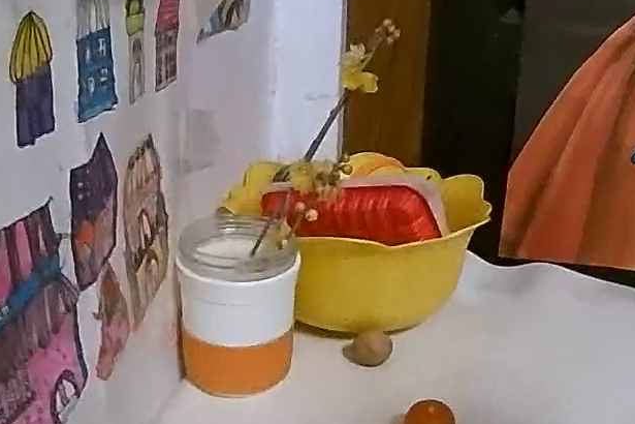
If you reflected this image in a mirror held along its side edge, would the reflection show the small brown nut-like fruit at x=366, y=350 to the left or right of the orange-and-white jar?
=> Left
From the camera's view, would pushing the orange-and-white jar on its right side make it slide toward the small brown nut-like fruit at x=366, y=350?
=> No
